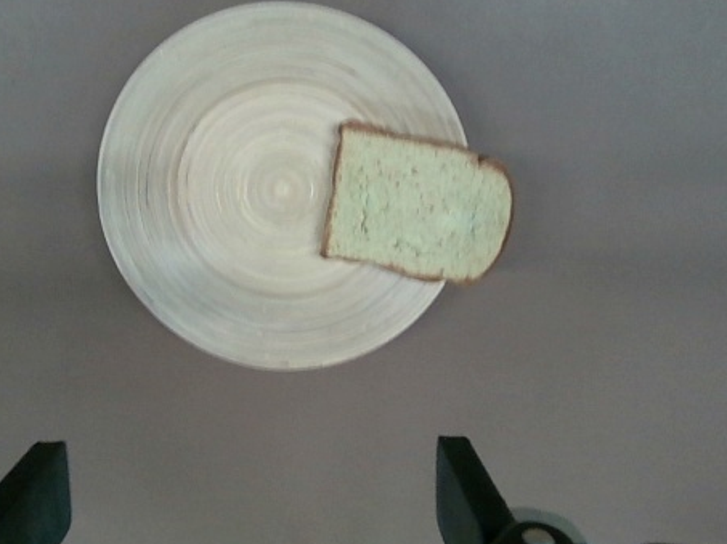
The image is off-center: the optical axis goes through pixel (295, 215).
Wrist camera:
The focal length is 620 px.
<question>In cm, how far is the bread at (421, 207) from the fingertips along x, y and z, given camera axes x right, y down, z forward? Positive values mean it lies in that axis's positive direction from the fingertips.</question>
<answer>(10.8, -6.8, 32.0)</answer>
